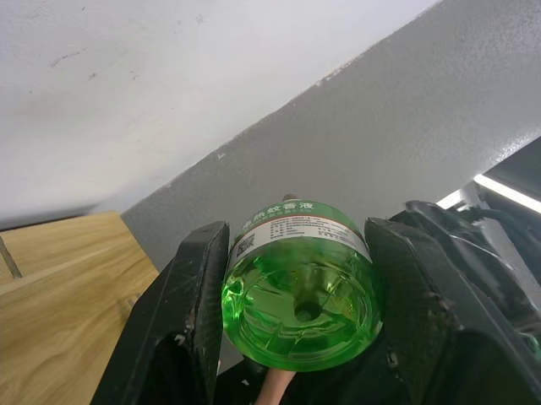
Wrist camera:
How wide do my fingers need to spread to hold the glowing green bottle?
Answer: 0.038 metres
